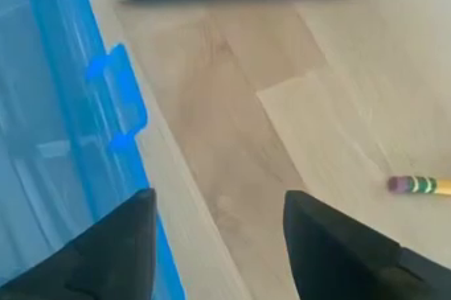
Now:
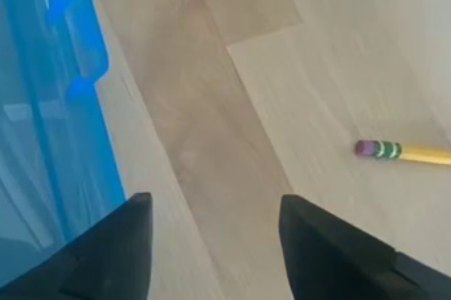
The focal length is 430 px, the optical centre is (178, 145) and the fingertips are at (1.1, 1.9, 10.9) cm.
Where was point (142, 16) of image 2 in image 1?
[174, 69]
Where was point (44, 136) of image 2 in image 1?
[83, 169]
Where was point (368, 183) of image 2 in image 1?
[404, 220]
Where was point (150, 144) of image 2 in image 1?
[188, 191]
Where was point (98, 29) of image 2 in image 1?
[136, 87]
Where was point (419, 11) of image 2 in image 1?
[444, 45]
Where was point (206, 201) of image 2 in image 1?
[245, 244]
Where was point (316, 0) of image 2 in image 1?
[340, 42]
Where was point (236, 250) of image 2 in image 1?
[276, 291]
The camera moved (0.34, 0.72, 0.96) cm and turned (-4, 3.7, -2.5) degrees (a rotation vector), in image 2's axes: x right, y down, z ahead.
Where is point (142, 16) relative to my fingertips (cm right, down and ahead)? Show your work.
Same point in image 1: (174, 69)
Lens distortion: small
Corrected for the turn = (174, 69) rotated by (4, -3.7, 2.5) degrees = (150, 37)
Shift in y = 37 - 16 = 21 px
Pixels from centre = 37 - 145 = -108 px
Depth = (focal length × move down - pixels from centre × move ahead) / shift = (430 × 0.72 - (-108) × 0.96) / 21 = (309.6 - (-103.68)) / 21 = 413.28 / 21 = 19.7 cm
Right of the camera = (x - centre x) × depth / focal length = (142 - 178) × 19.7 / 430 = -1.6 cm
Down from the camera = (y - centre y) × depth / focal length = (16 - 145) × 19.7 / 430 = -5.9 cm
Offset = (right, down, depth) - fingertips = (-1.6, -5.9, 19.7) - (1.1, 1.9, 10.9) = (-2.7, -7.8, 8.8) cm
If I closed now, would that point be between the fingertips? no
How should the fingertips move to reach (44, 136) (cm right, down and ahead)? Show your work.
Same point in image 1: (83, 169)
Lens distortion: small
Corrected for the turn = (83, 169) rotated by (4, -3.7, 2.5) degrees = (53, 134)
Shift in x = 53 - 44 = 9 px, too small to triangulate
Depth ≈ 17.2 cm
Right of the camera = (x - centre x) × depth / focal length = (44 - 178) × 17.2 / 430 = -5.4 cm
Down from the camera = (y - centre y) × depth / focal length = (136 - 145) × 17.2 / 430 = -0.4 cm
Offset = (right, down, depth) - fingertips = (-5.4, -0.4, 17.2) - (1.1, 1.9, 10.9) = (-6.5, -2.3, 6.3) cm
If I closed now, would that point be between the fingertips? no
